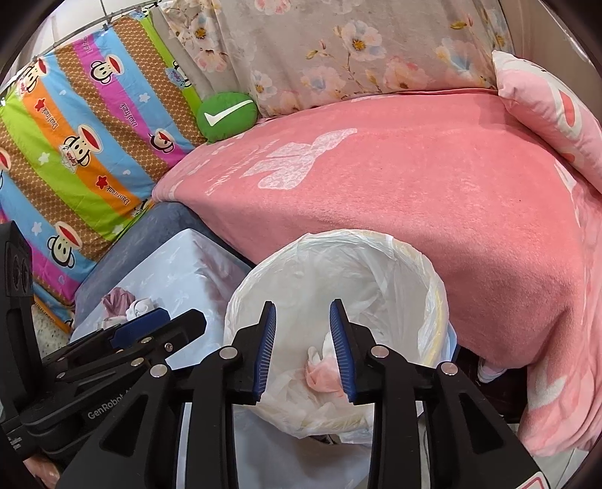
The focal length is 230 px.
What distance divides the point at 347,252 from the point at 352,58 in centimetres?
76.2

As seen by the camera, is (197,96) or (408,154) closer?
(408,154)

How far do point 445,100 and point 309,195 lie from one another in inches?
20.80

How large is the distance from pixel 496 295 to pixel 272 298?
0.297 metres

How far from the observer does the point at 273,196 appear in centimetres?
40.0

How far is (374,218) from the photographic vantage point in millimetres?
275

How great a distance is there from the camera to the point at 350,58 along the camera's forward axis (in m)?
0.606

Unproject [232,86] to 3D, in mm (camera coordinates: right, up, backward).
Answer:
(-389, 925, -1007)

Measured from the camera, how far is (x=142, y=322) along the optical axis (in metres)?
0.146

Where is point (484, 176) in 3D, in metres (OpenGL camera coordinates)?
(0.251, 0.107, -0.237)

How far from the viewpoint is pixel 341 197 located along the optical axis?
0.323 metres

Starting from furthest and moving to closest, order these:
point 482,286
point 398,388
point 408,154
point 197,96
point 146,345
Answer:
point 197,96
point 408,154
point 482,286
point 146,345
point 398,388

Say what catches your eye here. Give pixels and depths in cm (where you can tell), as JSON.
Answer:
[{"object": "striped cartoon sheet", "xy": [75, 132]}, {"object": "white cloth", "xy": [327, 349], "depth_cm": 40.1}, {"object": "white plastic bag", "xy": [432, 278], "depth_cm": 20.2}, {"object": "pink cloth", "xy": [323, 376], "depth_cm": 32.1}]

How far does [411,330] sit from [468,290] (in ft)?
0.303

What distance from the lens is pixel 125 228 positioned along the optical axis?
91.6 cm

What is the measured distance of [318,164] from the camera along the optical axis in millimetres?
426

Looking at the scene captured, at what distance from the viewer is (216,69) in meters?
0.887

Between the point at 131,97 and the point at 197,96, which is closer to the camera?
the point at 131,97
